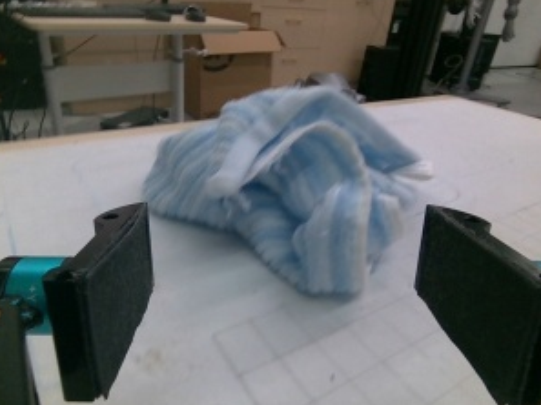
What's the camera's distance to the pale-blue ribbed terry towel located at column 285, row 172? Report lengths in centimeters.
I'd say 21.3 centimeters.
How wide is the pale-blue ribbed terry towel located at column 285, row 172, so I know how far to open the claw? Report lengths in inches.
Somewhere near 5.2 inches.
